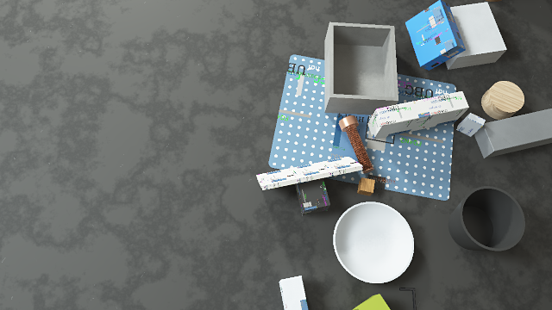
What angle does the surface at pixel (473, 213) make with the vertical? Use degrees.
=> 90
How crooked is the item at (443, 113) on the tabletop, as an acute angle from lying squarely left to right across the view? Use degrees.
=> 14
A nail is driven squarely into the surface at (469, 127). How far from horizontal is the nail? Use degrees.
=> 0
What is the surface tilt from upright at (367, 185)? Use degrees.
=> 90
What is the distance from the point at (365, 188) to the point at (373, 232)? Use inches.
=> 2.9
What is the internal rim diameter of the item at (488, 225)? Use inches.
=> 3.6
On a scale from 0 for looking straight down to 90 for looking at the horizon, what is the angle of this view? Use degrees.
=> 20
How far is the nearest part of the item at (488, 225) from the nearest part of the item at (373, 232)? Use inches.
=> 2.6
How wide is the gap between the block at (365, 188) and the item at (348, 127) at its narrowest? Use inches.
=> 0.4
